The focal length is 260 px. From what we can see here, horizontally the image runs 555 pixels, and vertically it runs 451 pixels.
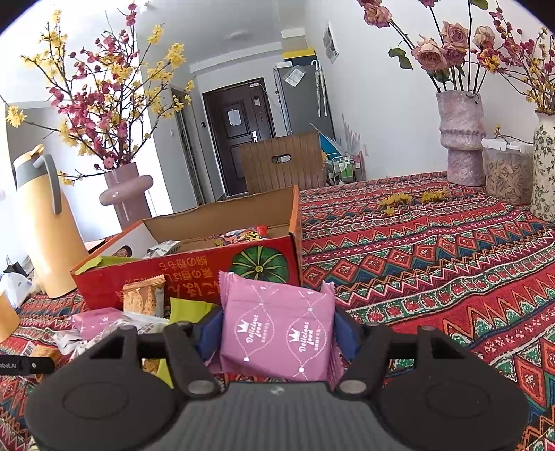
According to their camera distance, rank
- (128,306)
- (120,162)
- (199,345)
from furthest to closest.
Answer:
(120,162) → (128,306) → (199,345)

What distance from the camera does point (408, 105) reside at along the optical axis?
94.3cm

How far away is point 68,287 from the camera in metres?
0.392

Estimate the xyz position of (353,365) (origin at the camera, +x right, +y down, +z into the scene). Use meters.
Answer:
(0.021, 0.033, 0.066)

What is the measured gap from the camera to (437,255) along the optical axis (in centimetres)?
26.6

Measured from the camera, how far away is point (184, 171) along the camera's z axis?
10.550ft

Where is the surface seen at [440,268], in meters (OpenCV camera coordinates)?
(0.177, 0.020, 0.242)

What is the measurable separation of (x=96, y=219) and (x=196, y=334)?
3.568m

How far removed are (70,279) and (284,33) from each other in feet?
13.167

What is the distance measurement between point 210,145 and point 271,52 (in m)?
2.034

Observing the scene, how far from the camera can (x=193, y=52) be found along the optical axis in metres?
3.090

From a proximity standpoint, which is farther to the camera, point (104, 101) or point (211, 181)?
point (211, 181)

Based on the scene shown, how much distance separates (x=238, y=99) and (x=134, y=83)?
14.070 ft

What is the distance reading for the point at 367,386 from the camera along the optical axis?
56mm

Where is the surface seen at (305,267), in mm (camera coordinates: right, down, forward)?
(33, 21, 318)

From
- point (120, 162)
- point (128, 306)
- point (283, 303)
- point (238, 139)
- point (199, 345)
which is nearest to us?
point (199, 345)

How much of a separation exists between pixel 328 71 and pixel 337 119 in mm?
549

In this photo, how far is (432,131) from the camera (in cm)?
81.9

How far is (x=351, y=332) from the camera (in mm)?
96

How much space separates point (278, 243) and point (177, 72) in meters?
4.270

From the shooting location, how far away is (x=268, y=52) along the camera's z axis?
3.523 m

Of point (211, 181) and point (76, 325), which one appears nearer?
point (76, 325)
